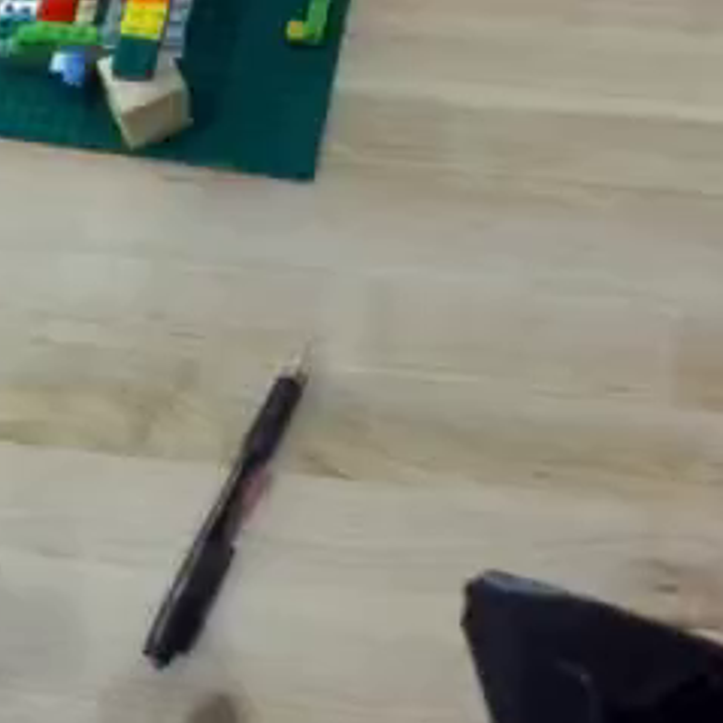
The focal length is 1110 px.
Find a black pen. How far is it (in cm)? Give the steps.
Position in the image: (225, 518)
Endpoints: (158, 667), (300, 359)
Apparent size = sqrt((300 - 158)^2 + (667 - 359)^2) = 339 px
Real size ≈ 14.1 cm
Depth = focal length * real size / apparent size = 1110 * 14.1 / 339 = 46.2 cm
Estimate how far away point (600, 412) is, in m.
0.450
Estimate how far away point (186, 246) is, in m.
0.482
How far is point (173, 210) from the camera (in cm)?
48.7
